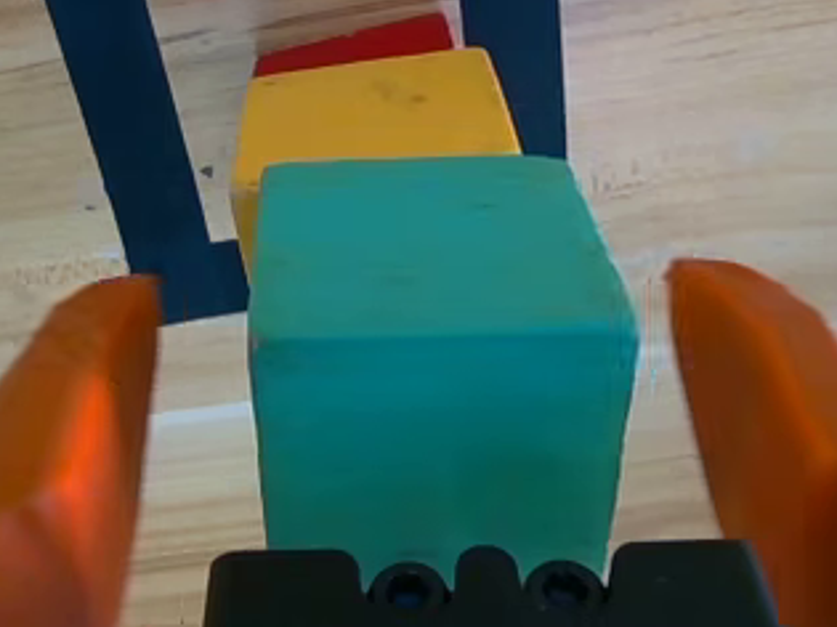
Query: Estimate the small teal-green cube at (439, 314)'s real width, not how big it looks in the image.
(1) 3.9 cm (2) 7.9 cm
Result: (1) 3.9 cm
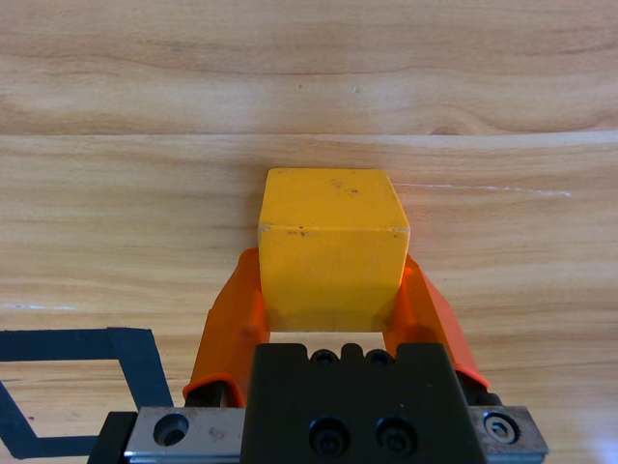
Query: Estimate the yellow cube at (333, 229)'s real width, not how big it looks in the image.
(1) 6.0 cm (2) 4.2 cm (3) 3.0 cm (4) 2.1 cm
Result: (2) 4.2 cm
